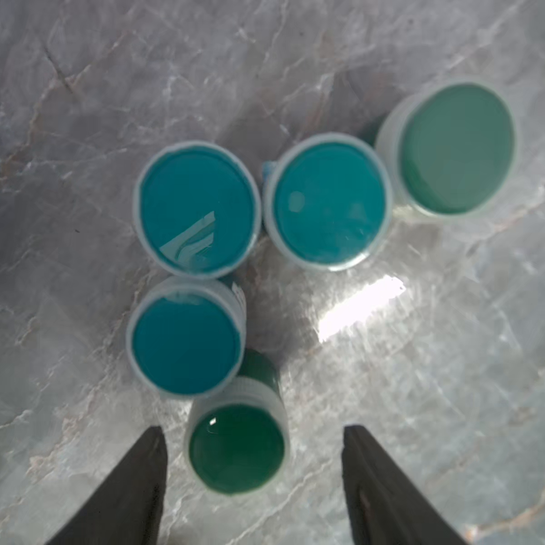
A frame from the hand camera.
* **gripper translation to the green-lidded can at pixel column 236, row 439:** Left 4mm, up 3mm, back 2mm.
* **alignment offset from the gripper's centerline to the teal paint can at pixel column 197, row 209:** Left 14mm, up 65mm.
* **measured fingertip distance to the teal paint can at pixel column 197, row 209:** 68mm.
